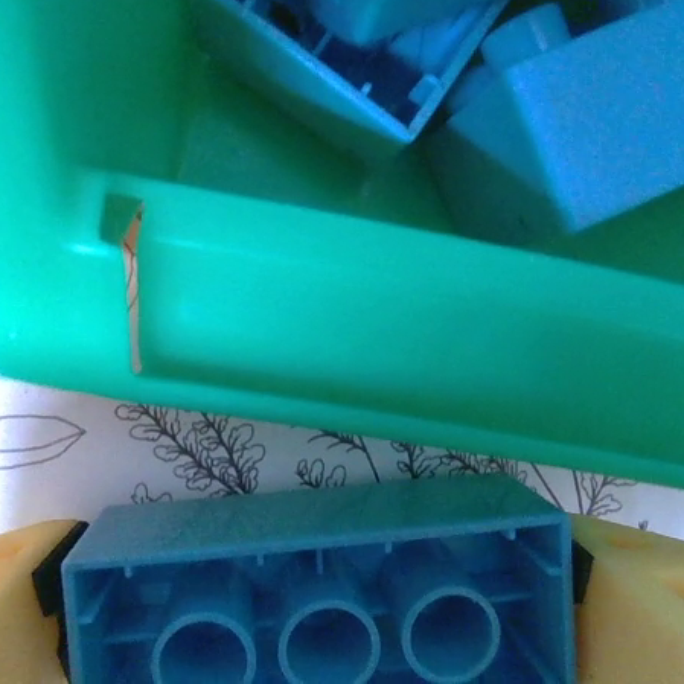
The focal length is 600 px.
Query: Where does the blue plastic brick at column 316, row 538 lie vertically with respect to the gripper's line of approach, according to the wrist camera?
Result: up 0.6 inches
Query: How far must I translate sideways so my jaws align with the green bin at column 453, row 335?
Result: right 0.5 inches
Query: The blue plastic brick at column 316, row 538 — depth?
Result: ~2.9 inches
